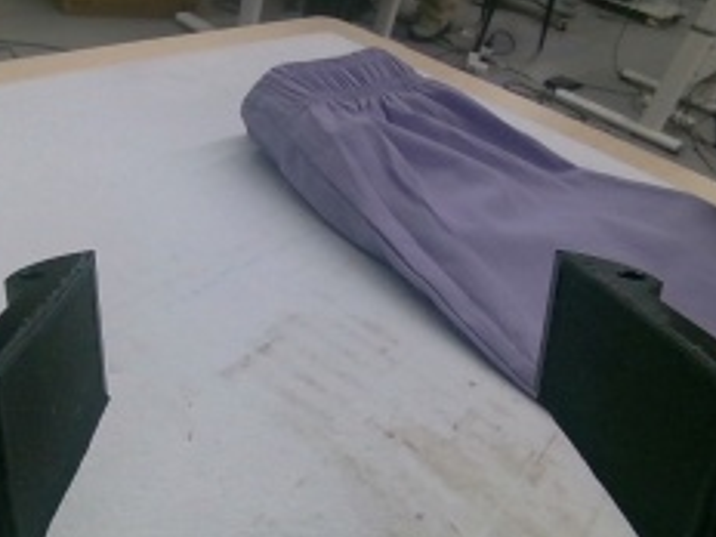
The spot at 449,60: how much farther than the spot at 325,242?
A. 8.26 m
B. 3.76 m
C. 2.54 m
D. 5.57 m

C

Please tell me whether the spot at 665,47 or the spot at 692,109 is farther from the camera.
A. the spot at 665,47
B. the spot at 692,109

A

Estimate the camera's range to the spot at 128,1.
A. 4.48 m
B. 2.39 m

B

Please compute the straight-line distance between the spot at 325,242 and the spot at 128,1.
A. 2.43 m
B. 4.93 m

A

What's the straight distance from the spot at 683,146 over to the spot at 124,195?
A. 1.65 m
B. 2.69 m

B

